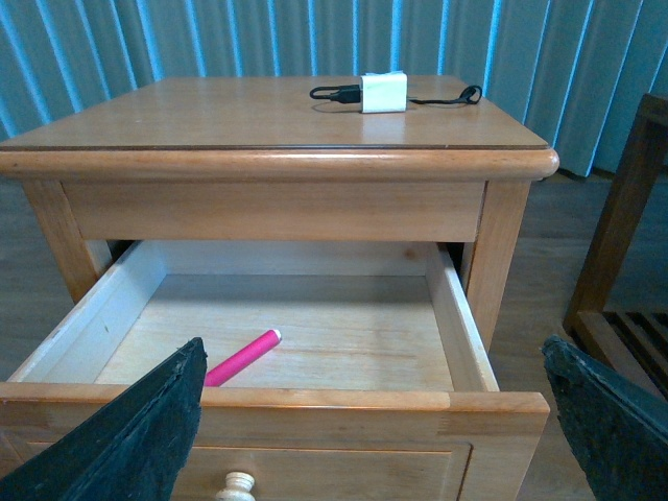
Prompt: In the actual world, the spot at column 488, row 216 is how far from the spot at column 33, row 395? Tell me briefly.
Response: Looks like 360 mm.

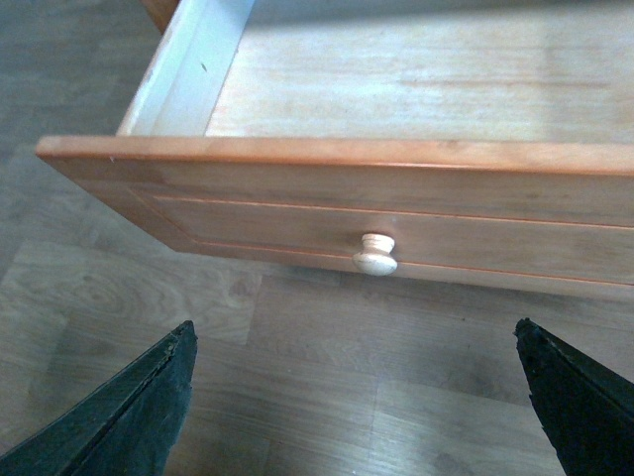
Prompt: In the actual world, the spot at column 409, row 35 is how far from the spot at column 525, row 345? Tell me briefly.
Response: Looks like 316 mm.

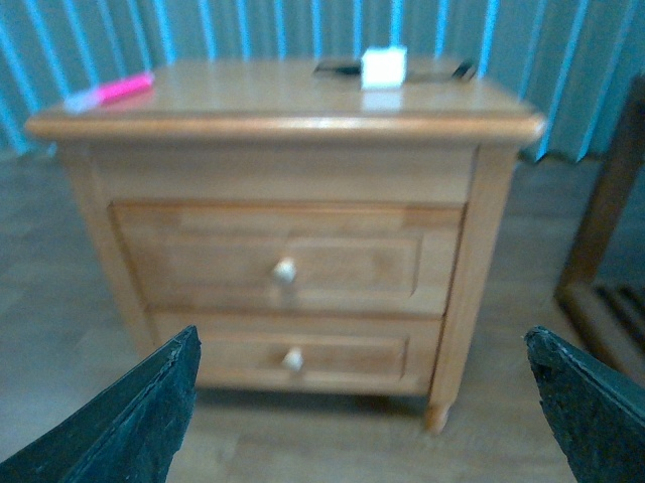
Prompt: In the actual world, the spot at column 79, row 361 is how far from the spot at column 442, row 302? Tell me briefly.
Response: Looks like 698 mm.

